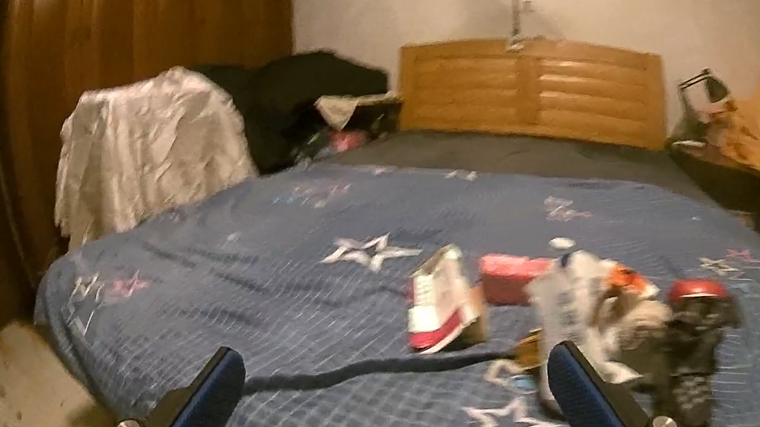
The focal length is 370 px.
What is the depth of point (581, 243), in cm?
55.4
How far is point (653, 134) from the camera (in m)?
1.483
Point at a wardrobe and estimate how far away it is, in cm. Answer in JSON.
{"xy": [143, 33], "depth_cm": 121.5}
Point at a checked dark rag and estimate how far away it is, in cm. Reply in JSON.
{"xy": [691, 368], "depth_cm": 19.1}
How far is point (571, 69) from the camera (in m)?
1.592
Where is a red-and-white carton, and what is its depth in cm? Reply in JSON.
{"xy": [440, 302], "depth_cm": 36.5}
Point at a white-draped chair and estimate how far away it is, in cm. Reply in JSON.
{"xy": [149, 152], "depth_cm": 102.9}
